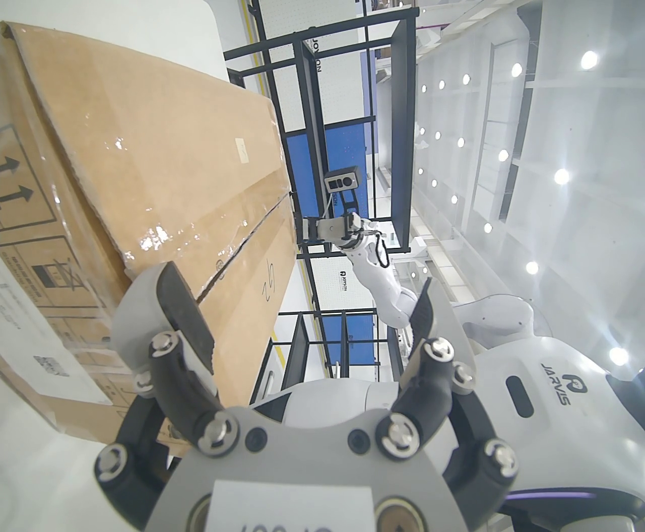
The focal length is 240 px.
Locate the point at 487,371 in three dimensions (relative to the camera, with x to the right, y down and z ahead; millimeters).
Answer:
(324, 183, 420)

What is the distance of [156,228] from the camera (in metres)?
0.103

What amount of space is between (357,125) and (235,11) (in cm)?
148.4

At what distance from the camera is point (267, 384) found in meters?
2.008

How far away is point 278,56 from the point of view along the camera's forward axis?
236.5cm

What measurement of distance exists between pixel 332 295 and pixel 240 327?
345.0 centimetres

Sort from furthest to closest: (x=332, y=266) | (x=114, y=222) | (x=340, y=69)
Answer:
(x=332, y=266) > (x=340, y=69) > (x=114, y=222)

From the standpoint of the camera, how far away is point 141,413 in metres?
0.072

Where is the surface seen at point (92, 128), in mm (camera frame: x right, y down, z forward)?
(-73, -48, 76)

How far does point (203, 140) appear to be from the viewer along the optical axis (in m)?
0.143

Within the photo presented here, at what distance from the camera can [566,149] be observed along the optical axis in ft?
11.981

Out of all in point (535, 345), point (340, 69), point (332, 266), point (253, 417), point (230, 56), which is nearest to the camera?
point (253, 417)

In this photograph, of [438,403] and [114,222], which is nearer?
[438,403]

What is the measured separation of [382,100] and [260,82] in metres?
1.366

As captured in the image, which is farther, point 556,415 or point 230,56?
point 230,56

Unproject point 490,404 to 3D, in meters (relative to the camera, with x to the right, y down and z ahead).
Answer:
(0.301, 0.221, 0.379)

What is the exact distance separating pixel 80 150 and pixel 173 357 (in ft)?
0.239

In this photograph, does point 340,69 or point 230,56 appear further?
point 340,69

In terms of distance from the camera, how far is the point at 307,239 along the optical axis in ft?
1.507

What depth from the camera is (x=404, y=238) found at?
1.029m

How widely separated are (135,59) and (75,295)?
0.101 meters

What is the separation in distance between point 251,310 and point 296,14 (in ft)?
10.044

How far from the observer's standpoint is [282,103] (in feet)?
8.249
